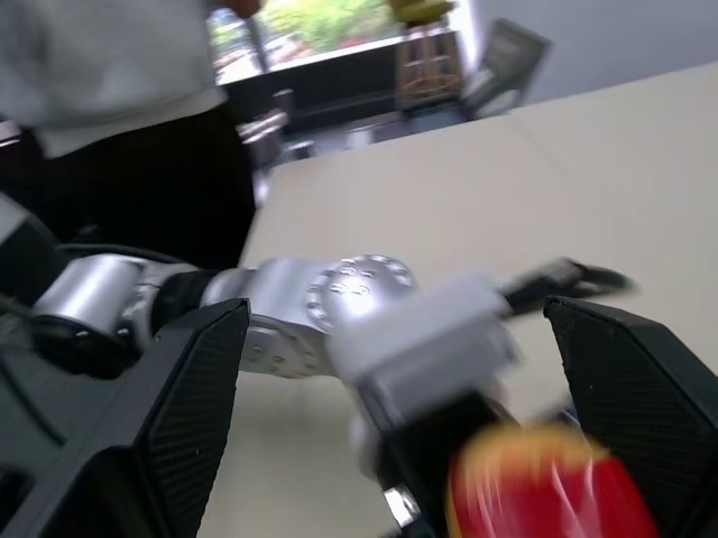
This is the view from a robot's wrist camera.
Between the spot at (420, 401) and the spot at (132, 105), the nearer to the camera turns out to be the spot at (420, 401).
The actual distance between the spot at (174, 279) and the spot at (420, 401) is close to 204 mm.
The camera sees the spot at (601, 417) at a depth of 83 mm.
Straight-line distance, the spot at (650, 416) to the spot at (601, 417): 13 mm.
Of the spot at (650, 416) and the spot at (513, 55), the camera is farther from the spot at (513, 55).
